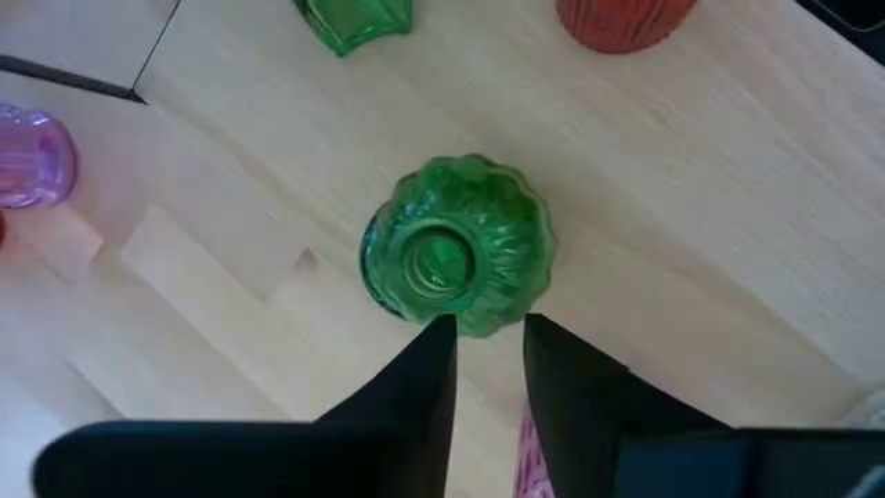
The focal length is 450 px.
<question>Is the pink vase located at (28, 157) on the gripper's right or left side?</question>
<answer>Left</answer>
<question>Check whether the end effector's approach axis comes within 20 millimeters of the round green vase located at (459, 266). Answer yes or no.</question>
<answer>Yes</answer>
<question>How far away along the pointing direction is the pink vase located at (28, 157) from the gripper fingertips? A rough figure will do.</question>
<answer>17 centimeters</answer>
